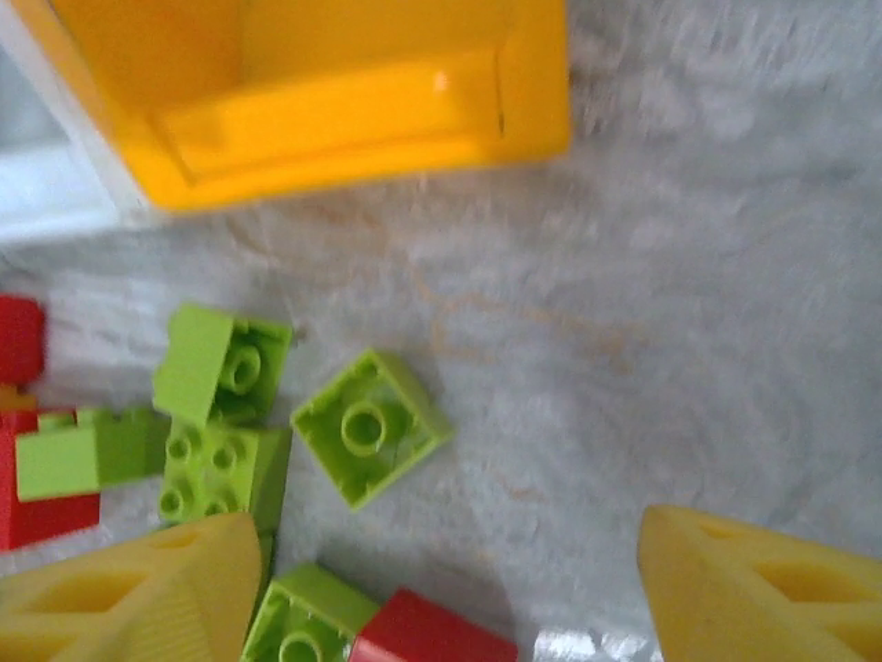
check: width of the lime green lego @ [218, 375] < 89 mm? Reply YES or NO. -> YES.
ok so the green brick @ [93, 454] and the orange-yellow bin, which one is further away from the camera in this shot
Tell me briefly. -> Probably the green brick.
